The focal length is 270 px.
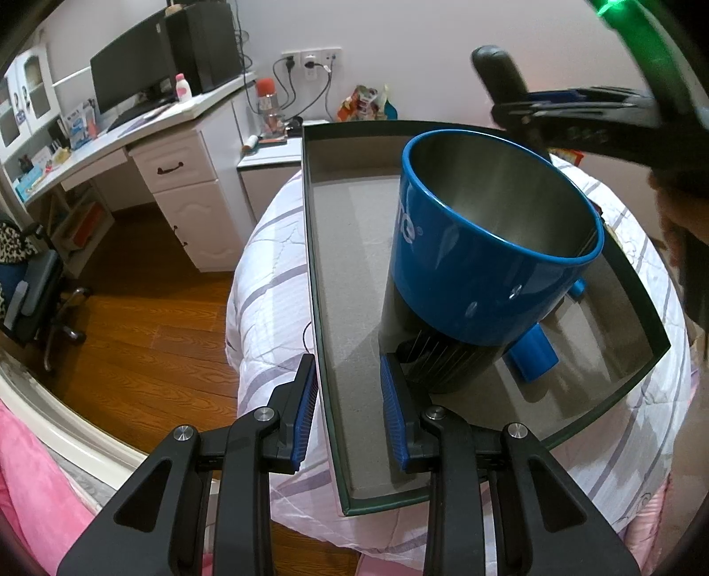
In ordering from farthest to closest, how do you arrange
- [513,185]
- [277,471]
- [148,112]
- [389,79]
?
[389,79] > [148,112] > [513,185] > [277,471]

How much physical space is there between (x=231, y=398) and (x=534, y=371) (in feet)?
2.89

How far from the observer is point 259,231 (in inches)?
8.83

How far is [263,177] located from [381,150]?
76.9 centimetres

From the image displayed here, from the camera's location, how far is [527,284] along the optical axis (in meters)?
0.05

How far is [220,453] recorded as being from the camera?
61 millimetres

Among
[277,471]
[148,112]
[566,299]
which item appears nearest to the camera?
[277,471]

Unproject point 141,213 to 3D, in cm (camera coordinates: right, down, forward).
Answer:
(-145.8, -54.8, 146.6)

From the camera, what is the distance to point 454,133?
3.09 inches

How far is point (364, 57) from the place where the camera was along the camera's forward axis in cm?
78.2

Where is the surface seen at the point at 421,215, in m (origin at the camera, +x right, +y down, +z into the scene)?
(0.017, -0.018, 0.061)

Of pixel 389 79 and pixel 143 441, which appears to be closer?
pixel 143 441

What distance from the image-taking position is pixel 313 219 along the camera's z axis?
0.22m

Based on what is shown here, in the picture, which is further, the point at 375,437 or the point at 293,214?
the point at 293,214

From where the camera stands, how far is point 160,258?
118.3 centimetres

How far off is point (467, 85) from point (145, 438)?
1866 millimetres

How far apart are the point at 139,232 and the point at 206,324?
1.01 m

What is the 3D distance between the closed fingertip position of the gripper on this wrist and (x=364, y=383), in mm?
21

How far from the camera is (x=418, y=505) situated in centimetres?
10.3

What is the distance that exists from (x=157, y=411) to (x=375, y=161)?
1.04 m

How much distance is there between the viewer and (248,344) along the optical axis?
163mm

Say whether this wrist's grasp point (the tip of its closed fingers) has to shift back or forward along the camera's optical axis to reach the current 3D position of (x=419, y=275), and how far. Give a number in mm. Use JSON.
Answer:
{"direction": "back", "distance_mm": 57}

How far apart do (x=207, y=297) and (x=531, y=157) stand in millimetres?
1152

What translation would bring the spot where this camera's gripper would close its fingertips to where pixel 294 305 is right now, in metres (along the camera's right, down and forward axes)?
(-0.033, -0.026, 0.039)

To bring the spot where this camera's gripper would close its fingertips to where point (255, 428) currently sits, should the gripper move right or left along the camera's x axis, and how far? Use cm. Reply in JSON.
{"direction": "left", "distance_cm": 2.6}

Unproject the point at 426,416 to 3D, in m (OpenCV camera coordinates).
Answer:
(0.024, 0.038, 0.074)

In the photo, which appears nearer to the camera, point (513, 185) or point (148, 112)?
point (513, 185)
